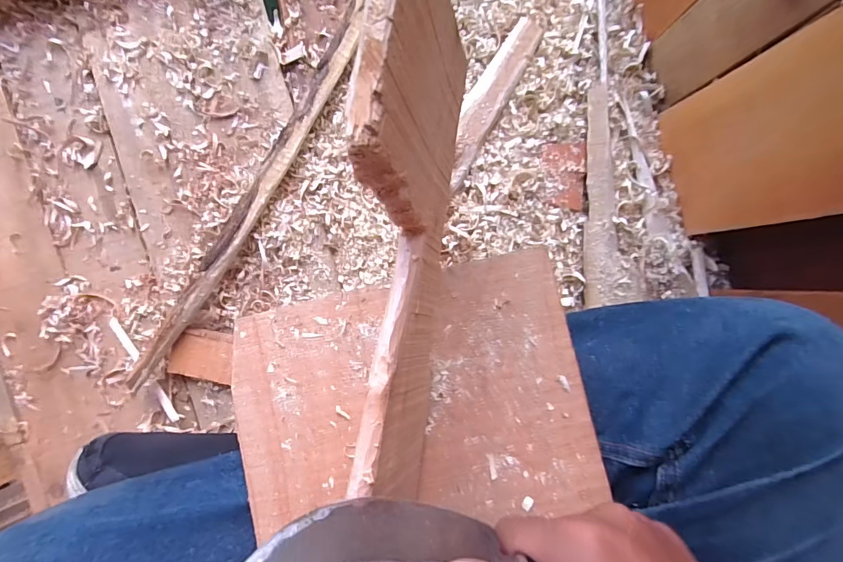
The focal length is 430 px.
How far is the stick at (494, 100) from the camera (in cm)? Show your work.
Opposite edges: (538, 21), (450, 184)
Physical size ≈ 17.6 cm
Size in the image = √((538 − 450)² + (184 − 21)²) = 185 px
Distance = focal length × physical size / size in the image = 430 × 17.6 / 185 = 40.9 cm
